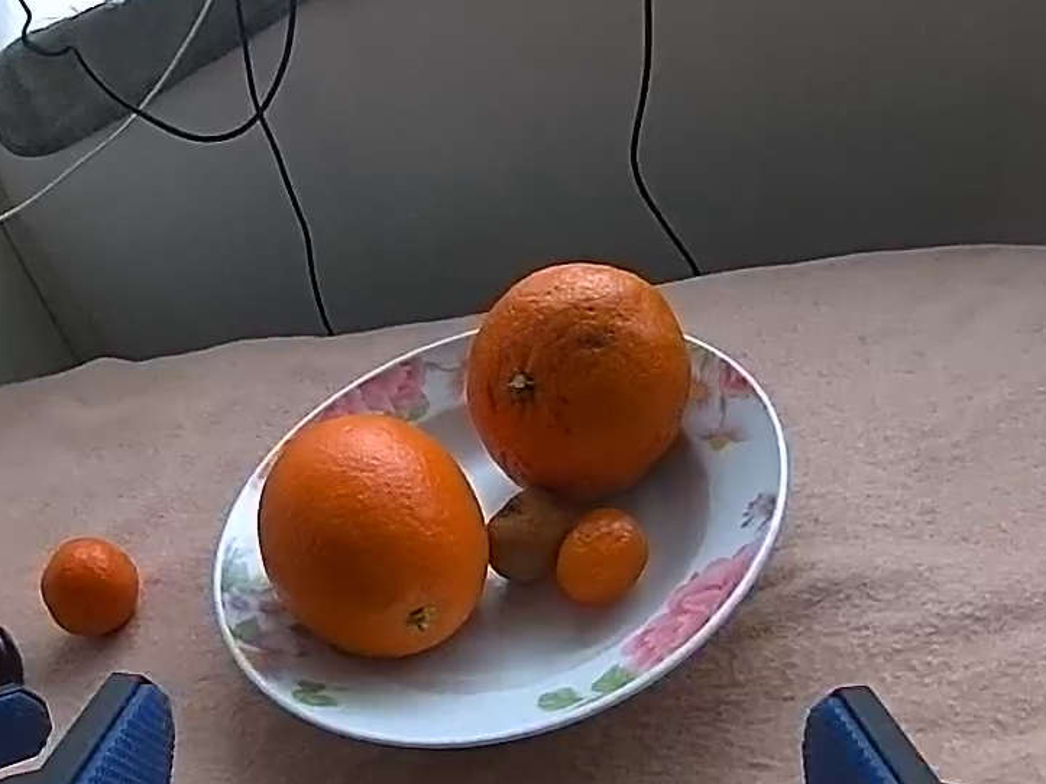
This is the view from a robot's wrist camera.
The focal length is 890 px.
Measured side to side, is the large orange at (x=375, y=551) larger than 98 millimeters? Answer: no
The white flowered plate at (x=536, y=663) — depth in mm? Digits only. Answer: 236
